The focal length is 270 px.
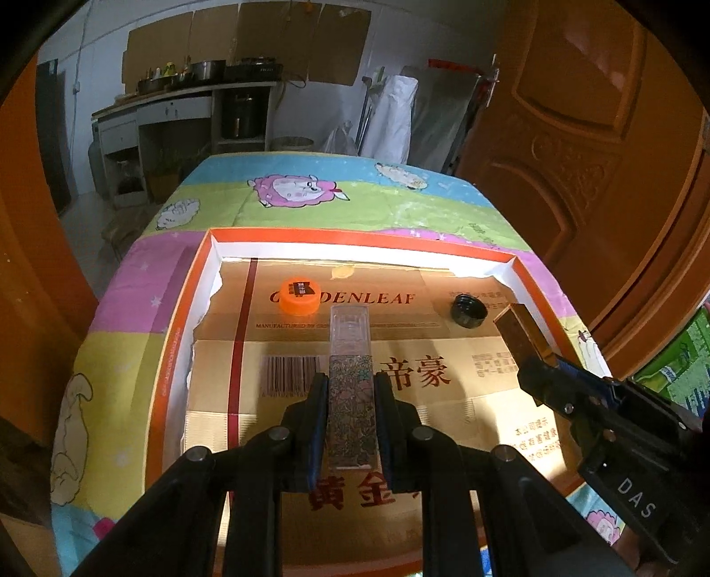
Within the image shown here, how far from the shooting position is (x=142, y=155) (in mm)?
1084

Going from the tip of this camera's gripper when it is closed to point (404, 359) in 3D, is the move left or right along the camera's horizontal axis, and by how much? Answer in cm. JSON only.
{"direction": "right", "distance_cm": 3.5}

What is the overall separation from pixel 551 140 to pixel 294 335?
32.23 inches

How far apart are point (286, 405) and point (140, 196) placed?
1.953m

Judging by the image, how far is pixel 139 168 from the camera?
1152 millimetres

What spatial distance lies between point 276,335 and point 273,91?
150.3 cm

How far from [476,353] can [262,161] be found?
0.418 metres

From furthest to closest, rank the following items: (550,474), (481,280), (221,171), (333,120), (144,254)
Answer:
(333,120) → (221,171) → (481,280) → (144,254) → (550,474)

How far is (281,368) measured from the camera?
0.518 ft

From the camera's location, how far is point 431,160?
1287mm

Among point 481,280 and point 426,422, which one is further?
point 481,280

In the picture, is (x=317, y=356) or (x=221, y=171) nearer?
(x=317, y=356)

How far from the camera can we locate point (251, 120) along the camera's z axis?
1.208 m

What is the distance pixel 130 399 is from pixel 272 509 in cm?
14.0

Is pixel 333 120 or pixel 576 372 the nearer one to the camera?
pixel 576 372

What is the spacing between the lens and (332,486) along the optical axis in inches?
4.81

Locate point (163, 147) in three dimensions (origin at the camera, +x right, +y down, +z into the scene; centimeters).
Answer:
(-117.7, -101.4, 116.4)

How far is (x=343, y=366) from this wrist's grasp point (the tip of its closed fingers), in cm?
1.4

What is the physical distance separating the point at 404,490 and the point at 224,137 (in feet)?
5.790

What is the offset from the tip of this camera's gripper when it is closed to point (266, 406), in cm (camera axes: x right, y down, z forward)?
(-4.8, 2.0, 1.1)

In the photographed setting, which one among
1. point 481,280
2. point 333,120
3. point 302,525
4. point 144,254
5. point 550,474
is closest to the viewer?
point 302,525

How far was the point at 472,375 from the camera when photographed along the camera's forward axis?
0.177m

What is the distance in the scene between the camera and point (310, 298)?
185 mm

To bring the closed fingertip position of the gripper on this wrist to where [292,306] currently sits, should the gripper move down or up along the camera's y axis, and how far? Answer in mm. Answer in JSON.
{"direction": "up", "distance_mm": 37}

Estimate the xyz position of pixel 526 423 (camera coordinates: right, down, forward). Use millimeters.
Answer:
(130, 84, 160)

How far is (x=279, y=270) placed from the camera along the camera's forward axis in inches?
8.53

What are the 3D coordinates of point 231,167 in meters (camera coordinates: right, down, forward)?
(-0.193, -0.229, 0.362)
